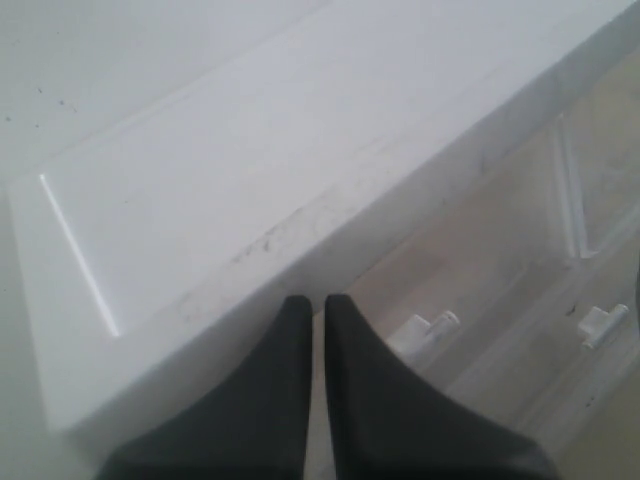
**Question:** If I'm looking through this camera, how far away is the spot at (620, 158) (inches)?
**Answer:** 8.4 inches

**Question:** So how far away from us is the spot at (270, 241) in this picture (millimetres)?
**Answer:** 129 millimetres

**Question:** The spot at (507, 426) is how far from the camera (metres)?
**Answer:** 0.217 metres

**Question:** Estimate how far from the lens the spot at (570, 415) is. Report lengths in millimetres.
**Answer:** 242 millimetres

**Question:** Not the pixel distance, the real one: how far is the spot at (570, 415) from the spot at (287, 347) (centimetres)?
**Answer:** 21.3 centimetres

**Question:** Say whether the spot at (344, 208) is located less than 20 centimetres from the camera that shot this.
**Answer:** yes

